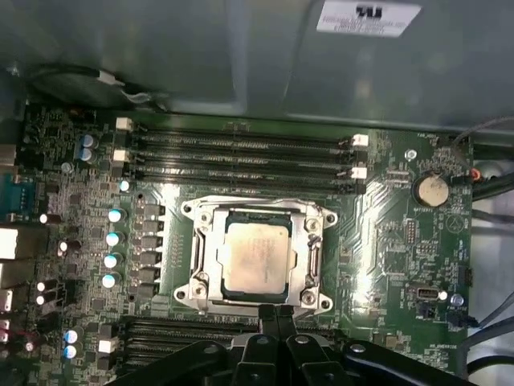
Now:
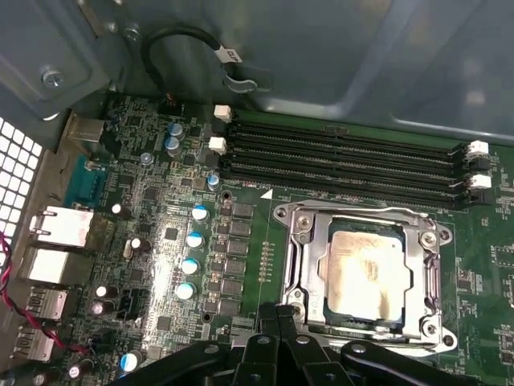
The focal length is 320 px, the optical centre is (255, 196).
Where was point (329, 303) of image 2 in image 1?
[226, 282]
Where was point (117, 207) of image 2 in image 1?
[44, 217]
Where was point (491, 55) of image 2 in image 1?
[336, 77]
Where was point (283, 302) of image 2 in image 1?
[189, 284]
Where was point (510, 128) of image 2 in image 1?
[394, 117]
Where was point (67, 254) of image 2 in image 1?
[3, 265]
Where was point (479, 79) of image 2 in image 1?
[339, 90]
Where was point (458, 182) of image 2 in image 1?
[343, 171]
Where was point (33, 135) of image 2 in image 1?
out of view
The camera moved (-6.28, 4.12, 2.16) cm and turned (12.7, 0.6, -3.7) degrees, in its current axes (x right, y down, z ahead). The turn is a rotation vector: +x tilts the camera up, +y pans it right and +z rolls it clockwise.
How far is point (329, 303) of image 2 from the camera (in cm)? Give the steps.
In image 1: (226, 282)
Lens distortion: small
Without the rotation = (226, 282) rotated by (-12.7, -0.6, 3.7) degrees = (211, 362)
Parallax in x = 211 - 329 = -118 px
Pixels from centre = 211 - 255 = -44 px
Depth = (focal length · move right - pixels from centre · move ahead) / parallax = (320 · (-6.28) - (-44) · 2.16) / (-118) = (-2009.6 - (-95.04)) / (-118) = -1914.56 / (-118) = 16.2 cm
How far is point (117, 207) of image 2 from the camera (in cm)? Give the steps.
In image 1: (44, 217)
Lens distortion: small
Without the rotation = (44, 217) rotated by (-12.7, -0.6, 3.7) degrees = (28, 276)
Parallax in x = 28 - 117 = -89 px
Pixels from centre = 28 - 255 = -227 px
Depth = (focal length · move right - pixels from centre · move ahead) / parallax = (320 · (-6.28) - (-227) · 2.16) / (-89) = (-2009.6 - (-490.32)) / (-89) = -1519.28 / (-89) = 17.1 cm
